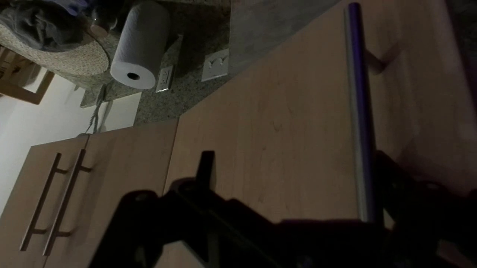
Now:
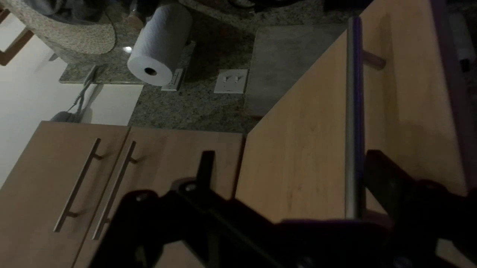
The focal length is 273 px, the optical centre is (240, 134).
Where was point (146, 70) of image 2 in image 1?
[129, 75]
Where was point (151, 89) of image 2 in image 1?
[148, 93]
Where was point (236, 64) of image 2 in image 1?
[221, 45]
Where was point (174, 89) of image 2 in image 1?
[166, 88]
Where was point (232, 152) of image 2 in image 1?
[167, 140]
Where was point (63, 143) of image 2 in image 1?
[41, 163]
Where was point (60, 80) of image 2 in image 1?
[81, 106]
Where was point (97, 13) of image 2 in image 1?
[77, 34]
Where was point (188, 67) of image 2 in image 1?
[178, 62]
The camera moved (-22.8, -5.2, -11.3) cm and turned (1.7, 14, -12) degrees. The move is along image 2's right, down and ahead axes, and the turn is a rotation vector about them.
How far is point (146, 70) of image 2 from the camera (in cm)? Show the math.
Match in image 1: (129, 75)
Lens distortion: small
With the camera's turn undone = (129, 75) rotated by (-1.7, -14, 12) degrees = (60, 44)
Disparity in x = 60 − 146 = -86 px
Pixels from centre = 60 − 240 = -180 px
Depth = (focal length × move right − pixels from centre × move ahead) ÷ disparity = (273 × (-22.8) − (-180) × (-11.3)) ÷ (-86) = (-6224.4 − 2034) ÷ (-86) = -8258.4 ÷ (-86) = 96.0 cm
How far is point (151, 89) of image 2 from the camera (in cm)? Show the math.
Match in image 1: (148, 93)
Lens distortion: small
With the camera's turn undone = (148, 93) rotated by (-1.7, -14, 12) degrees = (78, 69)
Disparity in x = 78 − 151 = -73 px
Pixels from centre = 78 − 240 = -162 px
Depth = (focal length × move right − pixels from centre × move ahead) ÷ disparity = (273 × (-22.8) − (-162) × (-11.3)) ÷ (-73) = (-6224.4 − 1830.6) ÷ (-73) = -8055 ÷ (-73) = 110.3 cm
